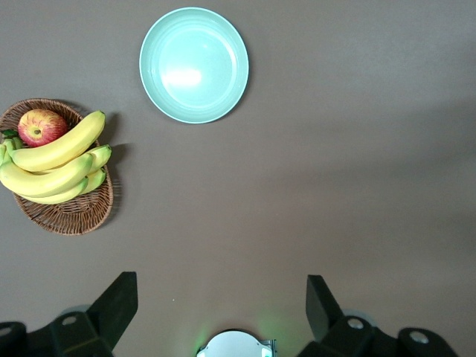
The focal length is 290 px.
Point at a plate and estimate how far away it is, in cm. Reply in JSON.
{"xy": [194, 65], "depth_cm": 53.6}
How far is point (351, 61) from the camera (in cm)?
53.9
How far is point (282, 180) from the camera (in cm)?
60.3
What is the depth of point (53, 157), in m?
0.500
